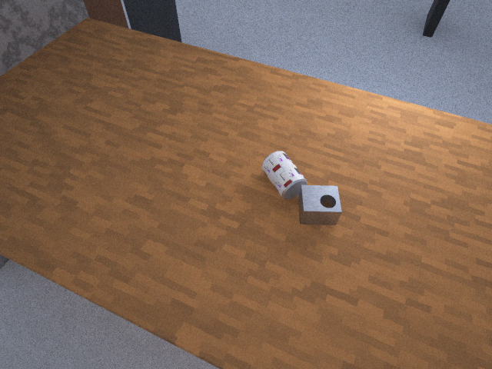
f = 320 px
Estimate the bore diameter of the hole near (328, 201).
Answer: Approximately 3.7 centimeters.
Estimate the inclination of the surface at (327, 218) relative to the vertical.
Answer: Approximately 0°.
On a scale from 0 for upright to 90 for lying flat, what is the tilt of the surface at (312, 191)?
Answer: Approximately 90°.
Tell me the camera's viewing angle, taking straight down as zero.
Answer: Approximately 36°.
